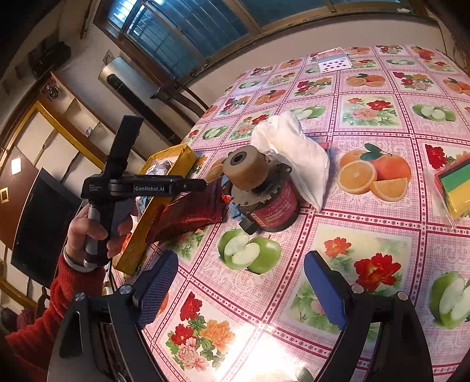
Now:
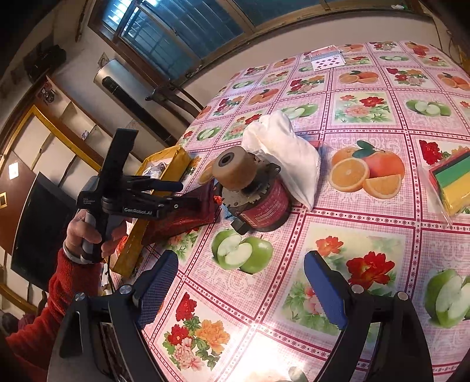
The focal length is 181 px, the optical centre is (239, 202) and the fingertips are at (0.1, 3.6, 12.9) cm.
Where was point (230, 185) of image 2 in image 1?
[241, 184]
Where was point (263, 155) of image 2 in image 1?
[274, 155]
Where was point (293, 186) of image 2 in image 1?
[302, 187]
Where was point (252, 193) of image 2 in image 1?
[262, 193]
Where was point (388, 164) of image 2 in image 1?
[394, 168]
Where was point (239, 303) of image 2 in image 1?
[246, 303]
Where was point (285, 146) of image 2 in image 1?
[295, 147]
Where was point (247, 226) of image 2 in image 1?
[256, 226]
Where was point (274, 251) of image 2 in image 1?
[283, 252]
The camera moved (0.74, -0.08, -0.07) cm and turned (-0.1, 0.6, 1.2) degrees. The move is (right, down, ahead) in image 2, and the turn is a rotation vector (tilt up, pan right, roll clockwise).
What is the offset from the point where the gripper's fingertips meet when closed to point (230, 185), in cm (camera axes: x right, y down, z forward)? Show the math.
Same point in image 1: (241, 184)
Lens distortion: small
With the camera's turn undone = (241, 184) rotated by (0.1, -0.6, -1.2) degrees = (239, 184)
Shift in x = 239 - 230 = 9 px, too small to triangulate
Depth ≈ 14.4 cm
Right of the camera = (x - centre x) × depth / focal length = (230 - 239) × 14.4 / 181 = -0.7 cm
Down from the camera = (y - centre y) × depth / focal length = (185 - 202) × 14.4 / 181 = -1.4 cm
From the fingertips = (right, down, depth) - fingertips = (-0.7, -1.4, 14.4) - (0.1, 3.6, 12.9) = (-0.8, -5.0, 1.5) cm
Would closing now pinch that exact spot? no
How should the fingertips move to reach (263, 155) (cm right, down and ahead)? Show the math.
Same point in image 1: (274, 155)
Lens distortion: small
With the camera's turn undone = (274, 155) rotated by (0.1, -0.6, -1.2) degrees = (271, 154)
Shift in x = 271 - 263 = 8 px, too small to triangulate
Depth ≈ 17.0 cm
Right of the camera ≈ 2.3 cm
Down from the camera ≈ -4.6 cm
From the fingertips = (right, down, depth) - fingertips = (2.3, -4.6, 17.0) - (0.1, 3.6, 12.9) = (2.2, -8.2, 4.1) cm
Would closing now pinch that exact spot? no
